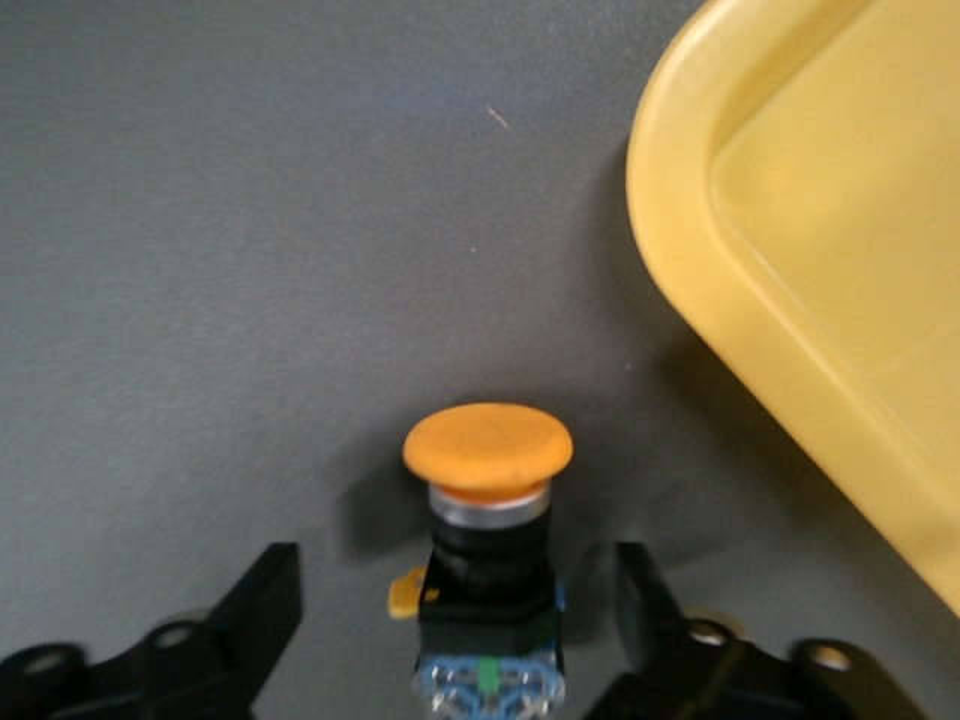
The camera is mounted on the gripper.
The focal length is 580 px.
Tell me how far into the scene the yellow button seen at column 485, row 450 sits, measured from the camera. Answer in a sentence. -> The distance between the lens and the yellow button seen at column 485, row 450 is 5.0 inches.
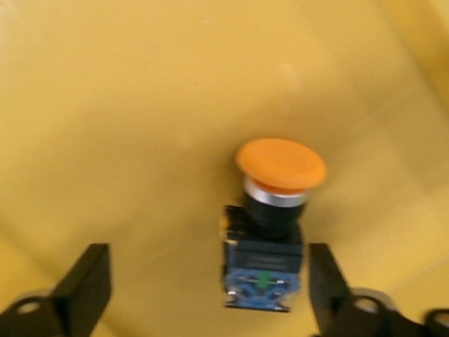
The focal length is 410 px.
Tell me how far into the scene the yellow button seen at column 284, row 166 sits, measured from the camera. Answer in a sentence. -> The distance between the lens and the yellow button seen at column 284, row 166 is 6.9 inches.
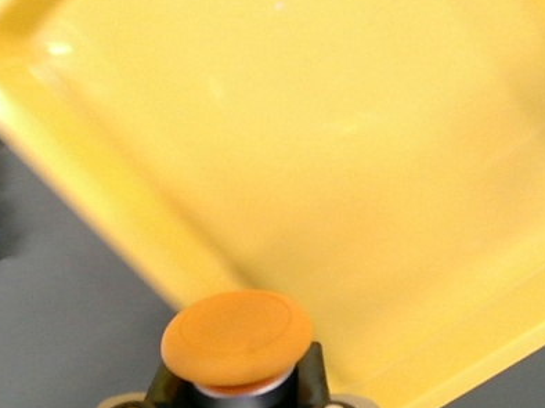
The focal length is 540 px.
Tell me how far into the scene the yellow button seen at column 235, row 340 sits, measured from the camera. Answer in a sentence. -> The distance between the lens and the yellow button seen at column 235, row 340 is 5.1 inches.
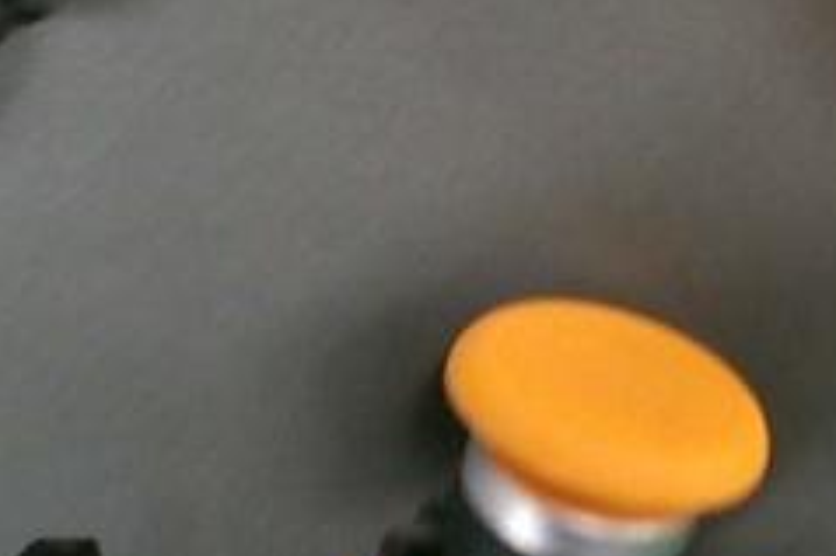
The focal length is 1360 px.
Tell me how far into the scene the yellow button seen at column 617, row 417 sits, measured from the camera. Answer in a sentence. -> The distance between the lens and the yellow button seen at column 617, row 417 is 6.2 inches.
